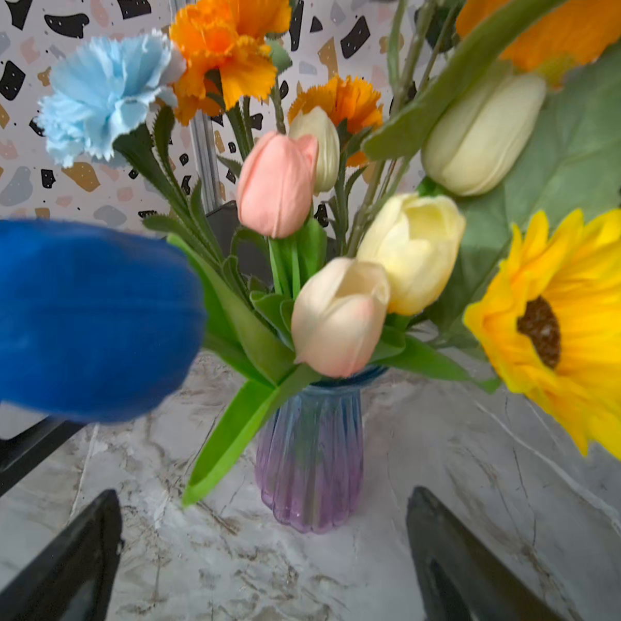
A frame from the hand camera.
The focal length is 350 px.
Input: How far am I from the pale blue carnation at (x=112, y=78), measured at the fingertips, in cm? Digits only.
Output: 14.8
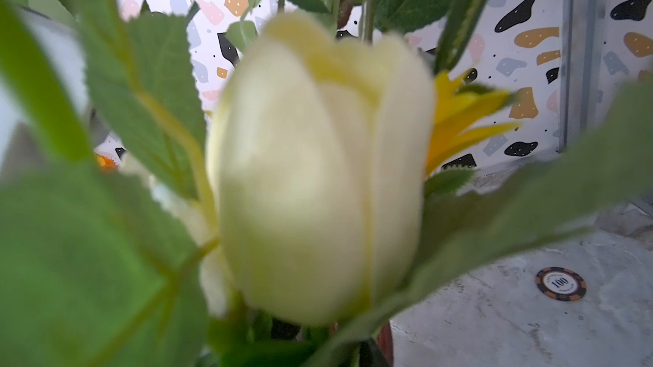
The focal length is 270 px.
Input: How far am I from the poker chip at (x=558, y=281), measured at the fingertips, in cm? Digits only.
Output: 34.1
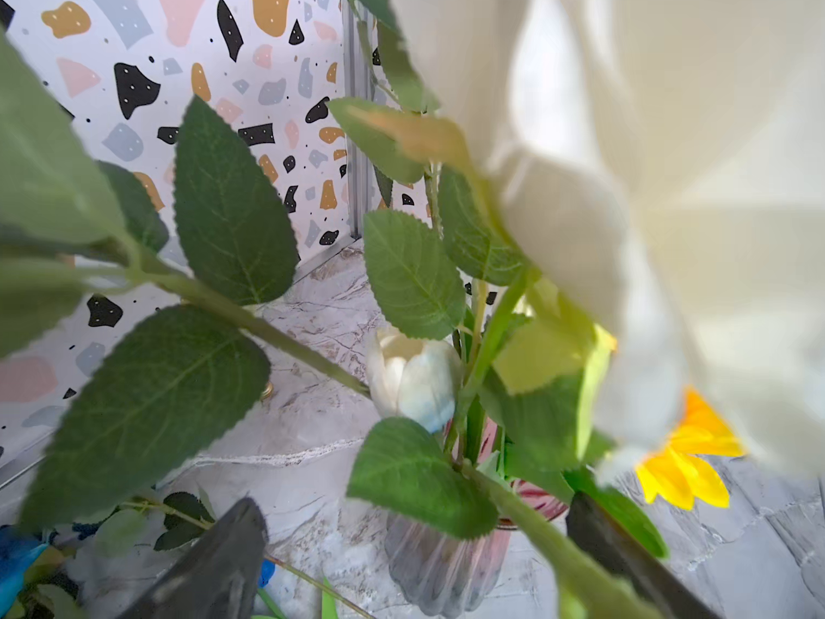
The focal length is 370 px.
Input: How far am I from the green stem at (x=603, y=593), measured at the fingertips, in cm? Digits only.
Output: 4.5
